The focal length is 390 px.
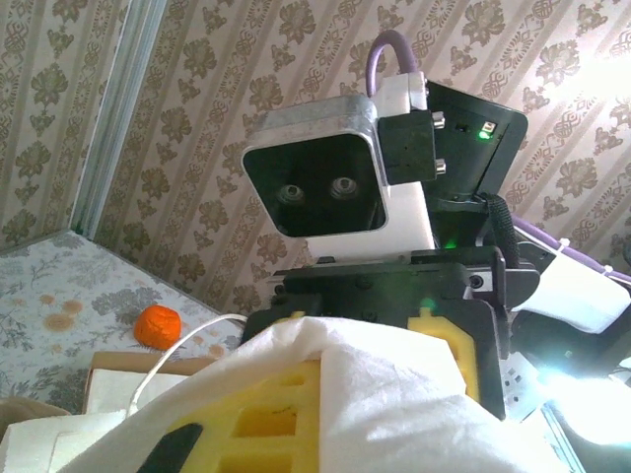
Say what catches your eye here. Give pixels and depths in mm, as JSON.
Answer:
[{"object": "napkin", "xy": [394, 404], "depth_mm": 66}]

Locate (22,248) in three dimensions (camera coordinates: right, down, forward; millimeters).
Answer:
(-538, 21, 689)

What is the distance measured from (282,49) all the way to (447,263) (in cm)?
65.8

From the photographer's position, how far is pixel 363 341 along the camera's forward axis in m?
0.083

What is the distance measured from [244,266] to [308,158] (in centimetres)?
73.7

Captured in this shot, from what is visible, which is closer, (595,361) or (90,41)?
(595,361)

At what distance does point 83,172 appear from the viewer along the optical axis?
2.594ft

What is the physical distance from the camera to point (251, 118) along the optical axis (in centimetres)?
73.3

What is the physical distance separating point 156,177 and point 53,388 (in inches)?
17.44

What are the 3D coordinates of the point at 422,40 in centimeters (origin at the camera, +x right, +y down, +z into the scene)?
(17.6, -33.3, 64.7)

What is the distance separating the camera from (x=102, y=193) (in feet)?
2.708

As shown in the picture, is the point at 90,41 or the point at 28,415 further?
the point at 90,41

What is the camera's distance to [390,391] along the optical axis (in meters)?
0.069

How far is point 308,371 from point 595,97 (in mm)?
761

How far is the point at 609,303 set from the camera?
366 millimetres

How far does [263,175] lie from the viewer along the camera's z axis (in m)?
0.125

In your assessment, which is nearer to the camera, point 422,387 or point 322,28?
point 422,387

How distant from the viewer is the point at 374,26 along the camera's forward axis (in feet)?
2.138
